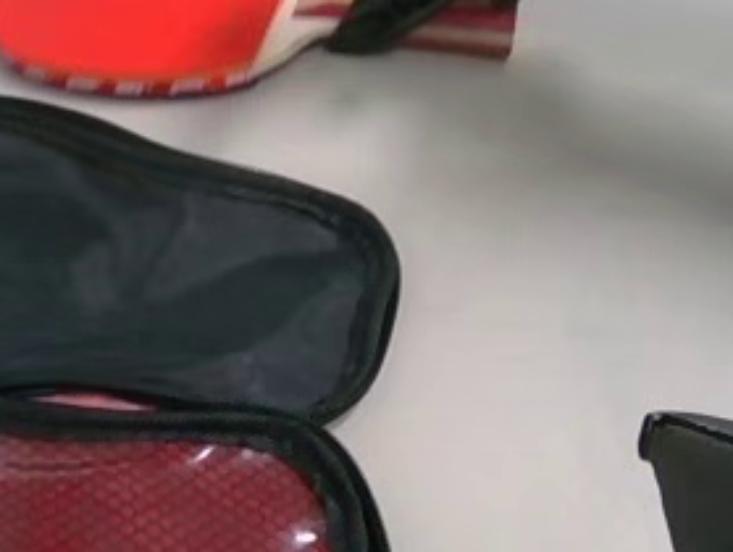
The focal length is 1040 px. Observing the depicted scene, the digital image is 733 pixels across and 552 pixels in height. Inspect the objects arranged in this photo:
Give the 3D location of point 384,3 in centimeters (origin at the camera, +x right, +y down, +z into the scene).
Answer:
(0.7, -11.8, 47.1)

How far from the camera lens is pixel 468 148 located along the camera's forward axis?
1.414 ft

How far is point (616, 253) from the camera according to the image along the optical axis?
1.230ft

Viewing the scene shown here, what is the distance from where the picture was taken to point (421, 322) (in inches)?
13.67

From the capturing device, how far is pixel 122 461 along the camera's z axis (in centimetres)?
28.3

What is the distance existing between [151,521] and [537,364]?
0.13 metres

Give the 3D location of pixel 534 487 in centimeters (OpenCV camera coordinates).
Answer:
(4.5, 5.8, 29.1)

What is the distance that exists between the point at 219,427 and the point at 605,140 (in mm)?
216

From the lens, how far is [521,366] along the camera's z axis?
0.33m

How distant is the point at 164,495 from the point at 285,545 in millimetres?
37

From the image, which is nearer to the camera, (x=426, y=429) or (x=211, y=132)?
(x=426, y=429)

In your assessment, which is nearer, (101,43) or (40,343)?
(40,343)

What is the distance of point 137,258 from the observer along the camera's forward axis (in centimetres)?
36.2

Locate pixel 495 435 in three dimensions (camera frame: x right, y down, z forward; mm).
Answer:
(36, 46, 306)

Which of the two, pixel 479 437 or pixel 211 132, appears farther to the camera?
pixel 211 132

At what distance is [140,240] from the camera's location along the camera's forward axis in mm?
372

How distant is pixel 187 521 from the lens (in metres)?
0.27

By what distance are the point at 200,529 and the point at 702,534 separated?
0.19 meters

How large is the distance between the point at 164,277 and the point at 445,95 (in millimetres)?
169

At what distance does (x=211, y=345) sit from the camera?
0.32m

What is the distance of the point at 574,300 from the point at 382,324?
6.5 centimetres
